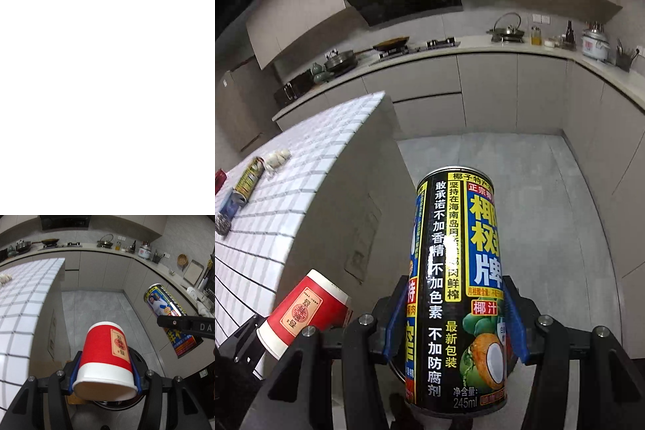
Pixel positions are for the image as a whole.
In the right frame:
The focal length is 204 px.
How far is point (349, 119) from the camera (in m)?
0.358
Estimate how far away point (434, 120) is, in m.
1.582
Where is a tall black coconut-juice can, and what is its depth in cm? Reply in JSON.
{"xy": [456, 291], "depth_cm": 8.4}
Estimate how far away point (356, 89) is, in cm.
126.4
